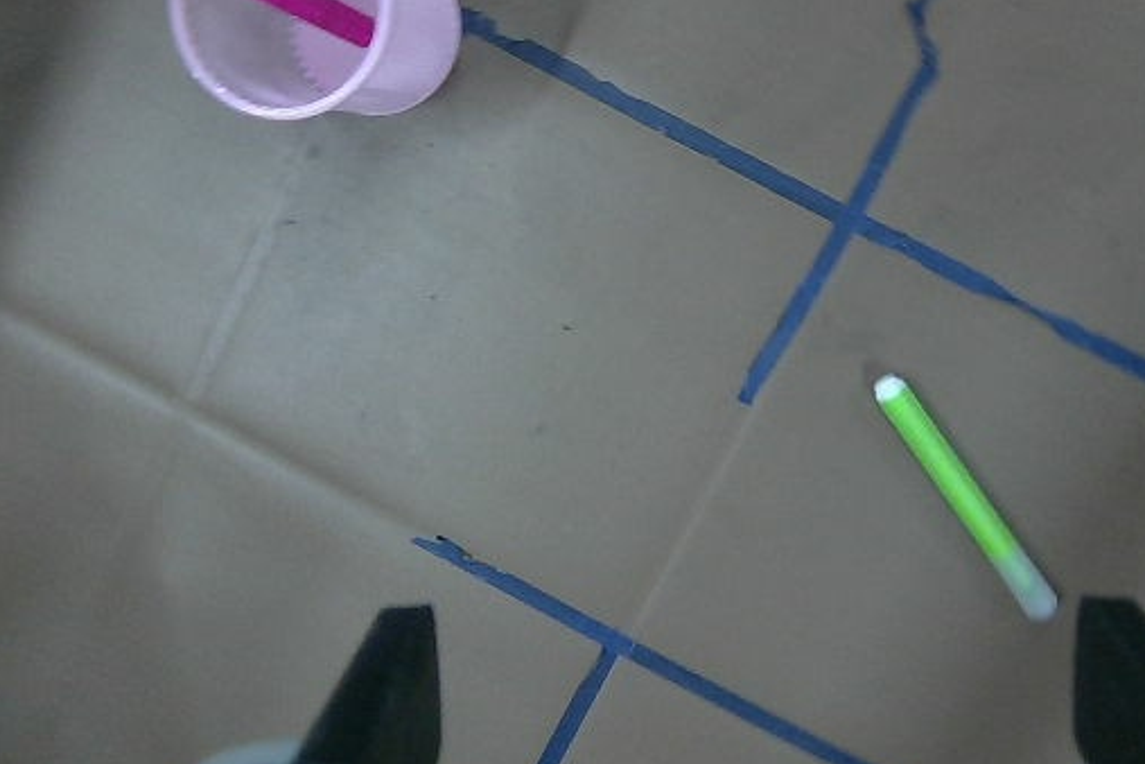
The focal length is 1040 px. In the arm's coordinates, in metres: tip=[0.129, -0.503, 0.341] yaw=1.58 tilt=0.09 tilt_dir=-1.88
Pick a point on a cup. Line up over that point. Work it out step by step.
Cup: at (409, 21)
Going straight down, the gripper lands at: (760, 319)
Error right in the picture ≈ -0.148 m
Error up in the picture ≈ 0.137 m
Picture right, in the arm's axes = (cos(yaw), sin(yaw)) = (cos(1.58), sin(1.58)) = (-0.009, 1.000)
Picture up, in the arm's axes = (-sin(yaw), cos(yaw)) = (-1.000, -0.009)
Move = error right × picture right + error up × picture up = -0.148 × (-0.009, 1.000) + 0.137 × (-1.000, -0.009) = (-0.136, -0.149) m
Goal = tip + move = (0.129, -0.503) + (-0.136, -0.149) = (-0.007, -0.652) m
Length of the move = √((-0.136)² + (-0.149)²) = 0.202 m
Lined up before the move (within 0.02 m)? 0.202 ≥ 0.02, so no
